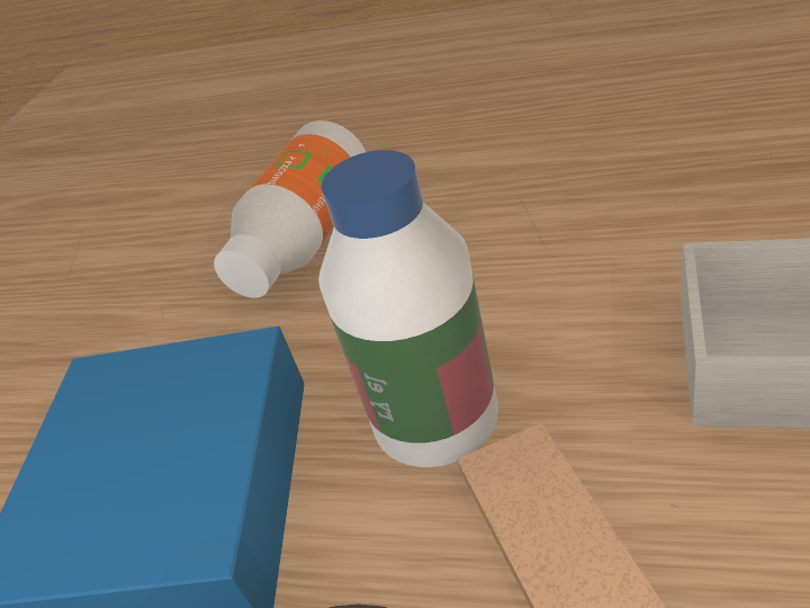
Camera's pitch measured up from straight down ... 50 deg
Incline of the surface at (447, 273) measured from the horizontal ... 60 deg
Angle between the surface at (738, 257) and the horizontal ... 90 deg
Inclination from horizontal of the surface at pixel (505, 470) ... 0 deg
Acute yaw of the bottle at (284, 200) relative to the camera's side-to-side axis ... 69 deg
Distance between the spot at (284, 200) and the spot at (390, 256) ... 6.1 in
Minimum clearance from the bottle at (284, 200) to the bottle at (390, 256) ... 3.3 in
